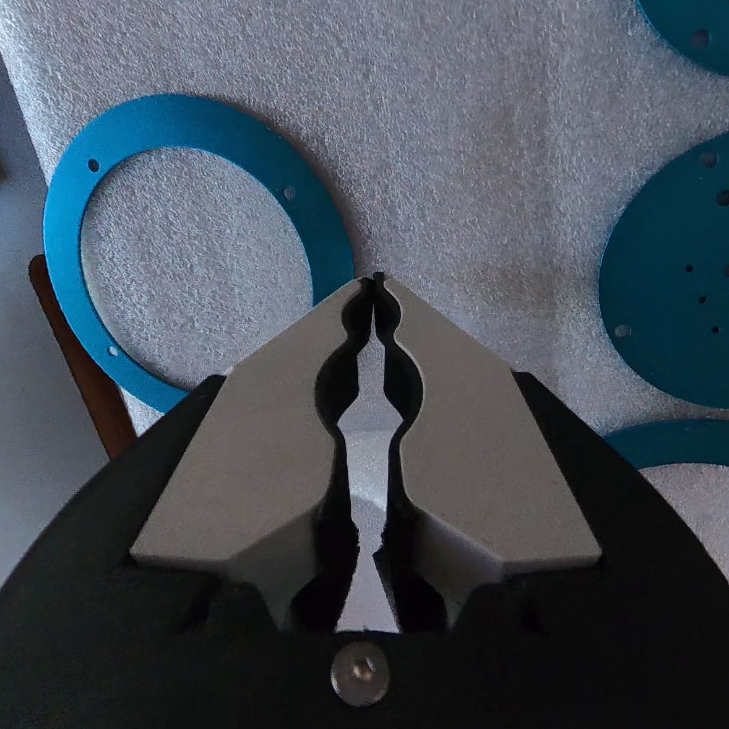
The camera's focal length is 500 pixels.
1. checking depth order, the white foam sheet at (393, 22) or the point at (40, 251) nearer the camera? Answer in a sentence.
The white foam sheet at (393, 22) is in front.
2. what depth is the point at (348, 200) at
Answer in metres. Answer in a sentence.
I'd estimate 0.154 m.
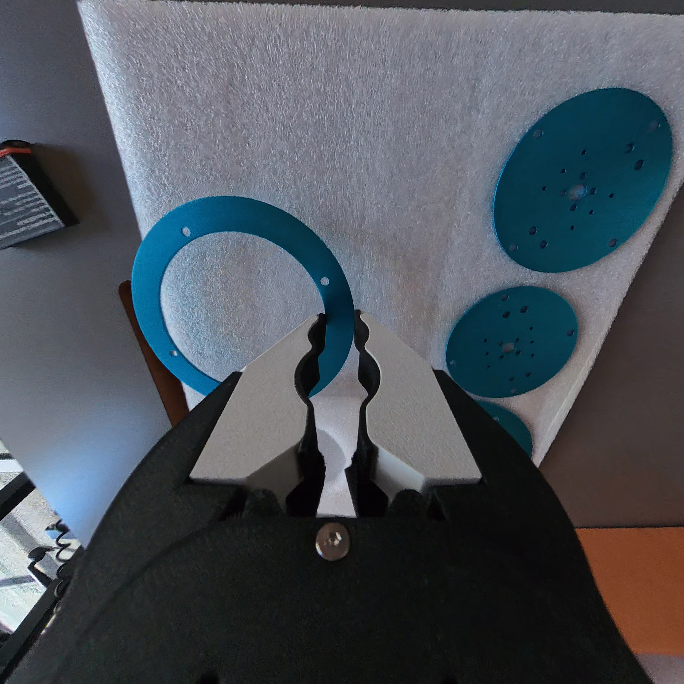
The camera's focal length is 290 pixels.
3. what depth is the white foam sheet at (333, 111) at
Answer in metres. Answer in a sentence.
I'd estimate 0.134 m.
